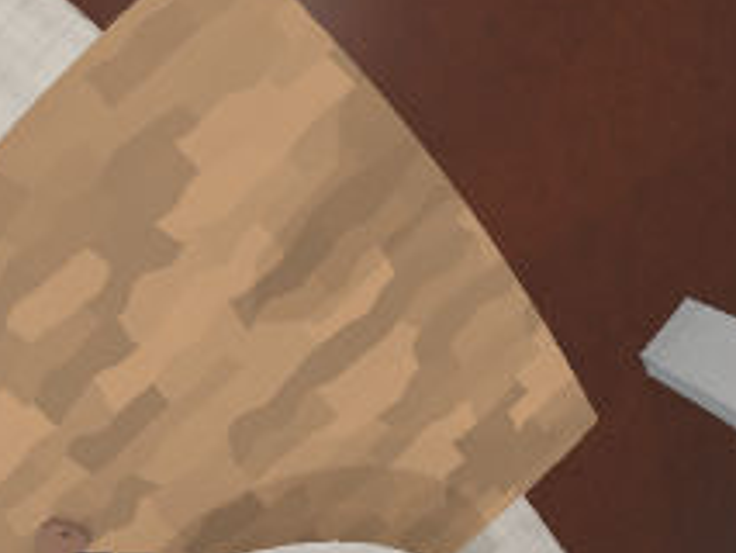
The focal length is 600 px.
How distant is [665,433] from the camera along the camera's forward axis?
66.45 inches

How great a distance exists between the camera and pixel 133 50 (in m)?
0.165

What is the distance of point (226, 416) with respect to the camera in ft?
0.658

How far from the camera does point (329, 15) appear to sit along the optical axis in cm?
108.6

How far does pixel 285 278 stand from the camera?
19.7 centimetres

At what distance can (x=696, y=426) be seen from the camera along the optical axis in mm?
1743

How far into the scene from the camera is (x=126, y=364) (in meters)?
0.184

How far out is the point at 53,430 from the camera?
0.590 feet
